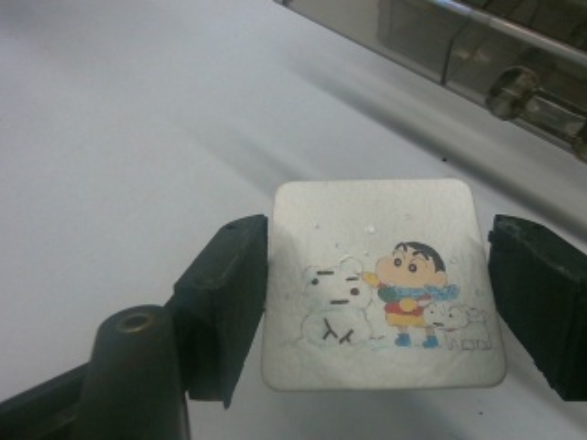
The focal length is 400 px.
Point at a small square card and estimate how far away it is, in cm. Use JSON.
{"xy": [382, 314], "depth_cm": 8.4}
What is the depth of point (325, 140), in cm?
20.6
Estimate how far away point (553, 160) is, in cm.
19.7
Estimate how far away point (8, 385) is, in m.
0.150
